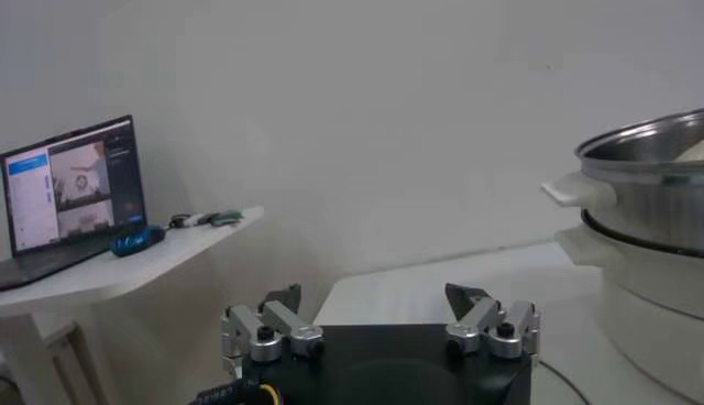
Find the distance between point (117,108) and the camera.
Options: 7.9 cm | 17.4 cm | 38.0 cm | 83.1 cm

83.1 cm

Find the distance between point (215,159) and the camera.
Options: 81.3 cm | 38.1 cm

81.3 cm

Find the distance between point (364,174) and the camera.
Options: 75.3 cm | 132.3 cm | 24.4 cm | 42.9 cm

75.3 cm

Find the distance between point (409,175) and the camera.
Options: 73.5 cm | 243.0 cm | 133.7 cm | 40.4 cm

73.5 cm

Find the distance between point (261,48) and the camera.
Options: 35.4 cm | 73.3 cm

73.3 cm

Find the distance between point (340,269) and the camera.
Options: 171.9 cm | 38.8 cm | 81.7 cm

81.7 cm

